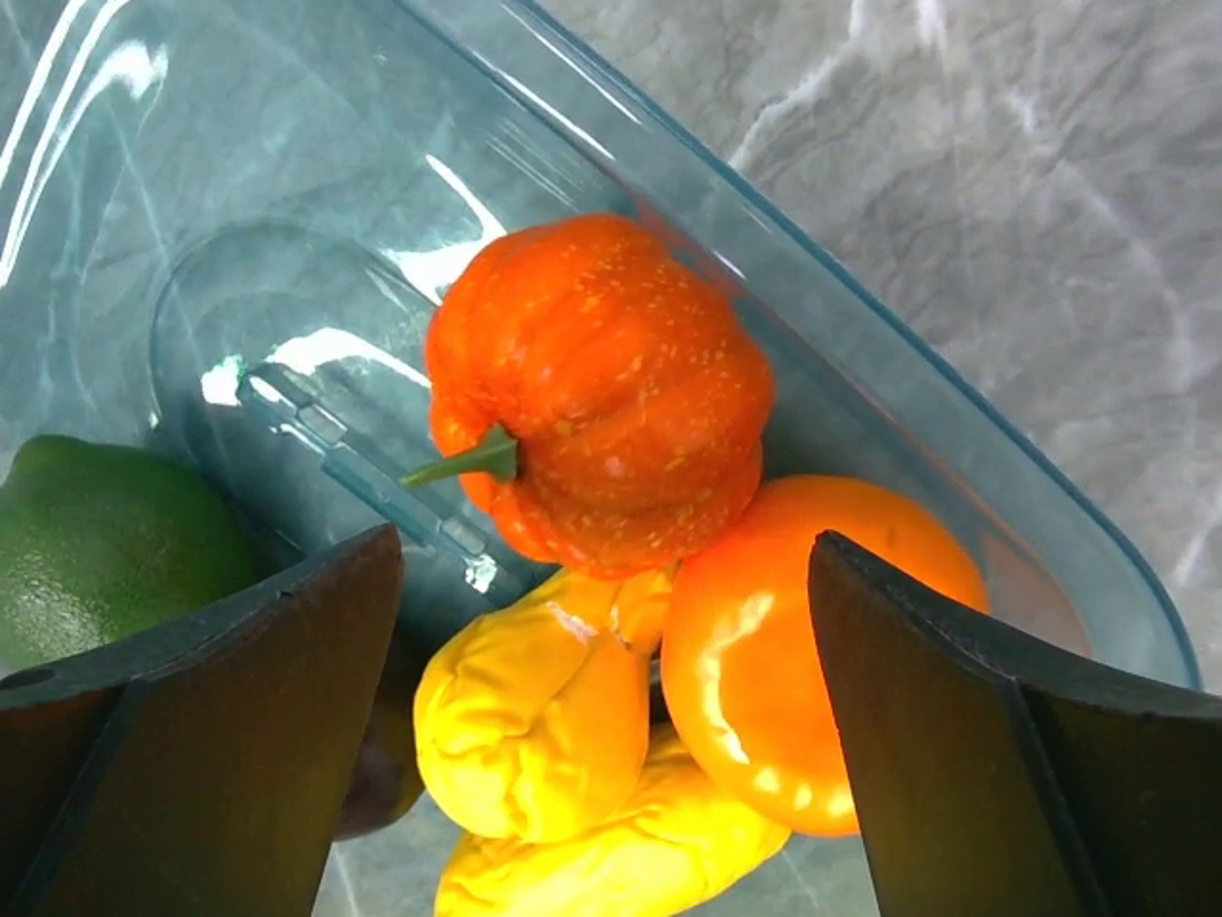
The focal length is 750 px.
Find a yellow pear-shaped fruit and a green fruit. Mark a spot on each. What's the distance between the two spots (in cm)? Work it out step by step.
Yellow pear-shaped fruit: at (531, 702), depth ≈ 17.7 cm
Green fruit: at (121, 543), depth ≈ 19.6 cm
Difference across the image ≈ 11.6 cm
Depth difference = 19.6 − 17.7 = 1.9 cm
Distance = √(difference across the image² + depth difference²) = √(11.6² + 1.9²) = 11.8 cm
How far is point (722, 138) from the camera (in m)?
0.19
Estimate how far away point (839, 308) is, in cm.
19.4
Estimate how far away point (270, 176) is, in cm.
20.9
